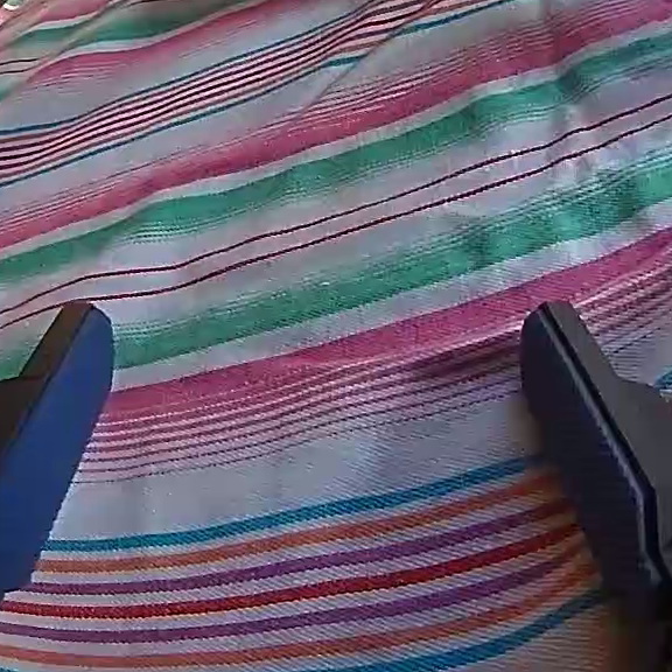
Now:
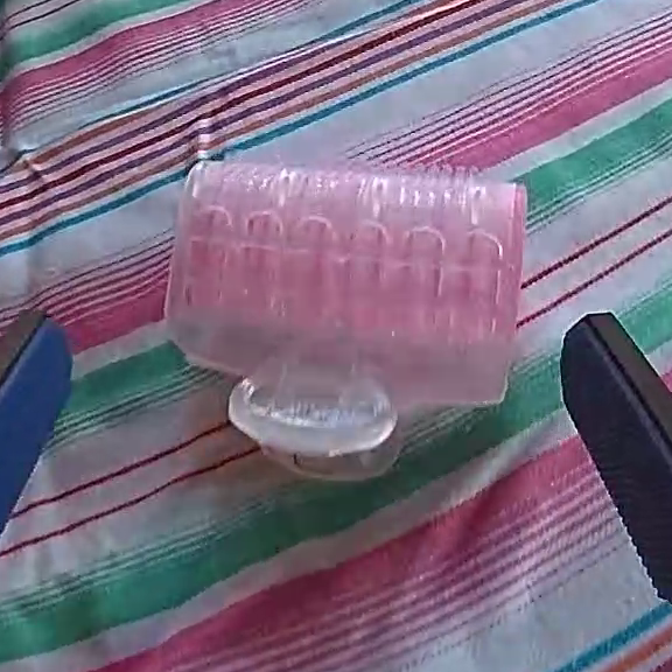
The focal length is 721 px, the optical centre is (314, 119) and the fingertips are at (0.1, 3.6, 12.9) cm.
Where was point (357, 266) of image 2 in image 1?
out of view
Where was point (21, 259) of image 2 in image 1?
[532, 1]
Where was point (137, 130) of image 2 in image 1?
out of view
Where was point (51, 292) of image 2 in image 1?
[565, 14]
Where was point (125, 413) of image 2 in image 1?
[646, 69]
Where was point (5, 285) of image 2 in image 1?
[520, 16]
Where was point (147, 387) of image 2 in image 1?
[663, 53]
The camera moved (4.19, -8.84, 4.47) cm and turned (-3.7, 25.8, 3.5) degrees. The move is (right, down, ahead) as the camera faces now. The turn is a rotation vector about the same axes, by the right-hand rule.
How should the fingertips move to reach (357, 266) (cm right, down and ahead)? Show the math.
In image 1: out of view, so can't triangulate
Depth by eye ≈ 12.4 cm
Right of the camera = (x - centre x) · depth / focal length = (357 - 314) · 12.4 / 721 = 0.7 cm
Down from the camera = (y - centre y) · depth / focal length = (266 - 119) · 12.4 / 721 = 2.5 cm
From the fingertips = (right, down, depth) - fingertips = (0.7, 2.5, 12.4) - (0.1, 3.6, 12.9) = (0.6, -1.1, -0.5) cm
Is that point where the fingertips would close? maybe
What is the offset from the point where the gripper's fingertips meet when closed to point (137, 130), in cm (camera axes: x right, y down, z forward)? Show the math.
In image 1: out of view, so can't triangulate
Depth by eye ≈ 19.9 cm
Right of the camera = (x - centre x) · depth / focal length = (137 - 314) · 19.9 / 721 = -4.9 cm
Down from the camera = (y - centre y) · depth / focal length = (130 - 119) · 19.9 / 721 = 0.3 cm
From the fingertips = (right, down, depth) - fingertips = (-4.9, 0.3, 19.9) - (0.1, 3.6, 12.9) = (-5.0, -3.3, 7.0) cm
Is that point where the fingertips would close? no
